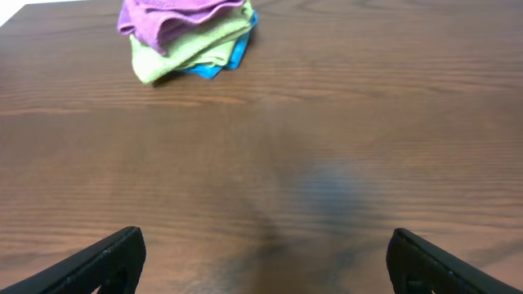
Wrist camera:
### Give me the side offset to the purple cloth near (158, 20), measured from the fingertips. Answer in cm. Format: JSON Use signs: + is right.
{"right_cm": -11.9}

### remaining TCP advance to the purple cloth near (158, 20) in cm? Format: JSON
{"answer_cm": 26.3}

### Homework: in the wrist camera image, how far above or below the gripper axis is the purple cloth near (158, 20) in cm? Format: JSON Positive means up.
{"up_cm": 7.1}

